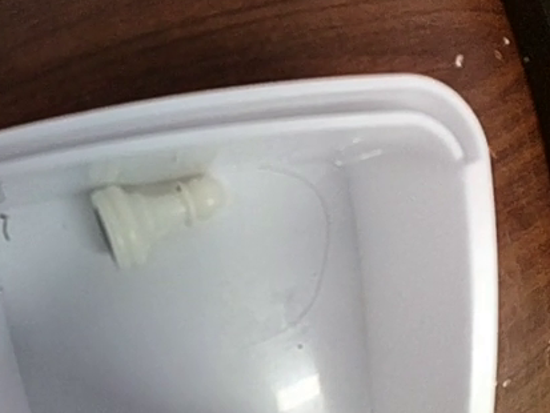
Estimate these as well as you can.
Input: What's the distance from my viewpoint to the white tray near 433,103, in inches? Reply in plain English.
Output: The depth of the white tray near 433,103 is 2.3 in.
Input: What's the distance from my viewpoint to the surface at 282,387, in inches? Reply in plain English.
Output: The depth of the surface at 282,387 is 3.7 in.
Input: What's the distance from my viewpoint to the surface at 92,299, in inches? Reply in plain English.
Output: The depth of the surface at 92,299 is 3.3 in.
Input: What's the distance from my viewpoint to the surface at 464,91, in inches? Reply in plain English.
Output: The depth of the surface at 464,91 is 4.4 in.
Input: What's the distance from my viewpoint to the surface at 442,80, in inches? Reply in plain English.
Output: The depth of the surface at 442,80 is 4.3 in.
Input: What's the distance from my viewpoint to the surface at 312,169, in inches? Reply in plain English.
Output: The depth of the surface at 312,169 is 3.7 in.
